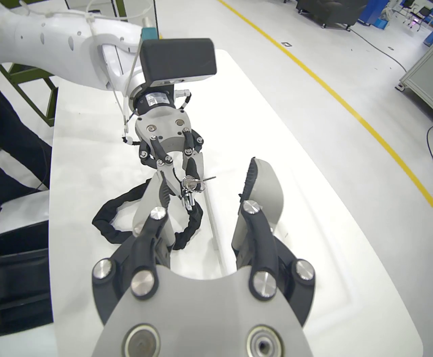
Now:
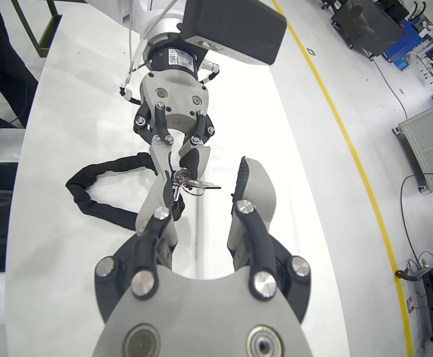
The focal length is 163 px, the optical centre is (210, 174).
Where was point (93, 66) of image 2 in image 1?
[94, 121]
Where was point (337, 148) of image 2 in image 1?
[345, 123]
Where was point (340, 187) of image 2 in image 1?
[361, 160]
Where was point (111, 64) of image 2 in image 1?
[108, 115]
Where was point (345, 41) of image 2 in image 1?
[317, 22]
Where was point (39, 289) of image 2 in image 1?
[85, 322]
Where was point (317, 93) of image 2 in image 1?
[306, 79]
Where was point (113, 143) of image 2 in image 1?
[124, 178]
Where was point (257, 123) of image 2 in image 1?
[247, 124]
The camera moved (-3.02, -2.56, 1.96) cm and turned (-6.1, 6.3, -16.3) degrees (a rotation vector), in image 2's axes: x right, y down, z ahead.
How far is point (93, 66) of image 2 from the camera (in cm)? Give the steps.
Same point in image 1: (94, 121)
Lens distortion: too large to triangulate
Depth by eye ≈ 35.1 cm
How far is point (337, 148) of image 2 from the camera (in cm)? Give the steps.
Same point in image 1: (345, 123)
Lens distortion: too large to triangulate
Depth by eye ≈ 146.5 cm
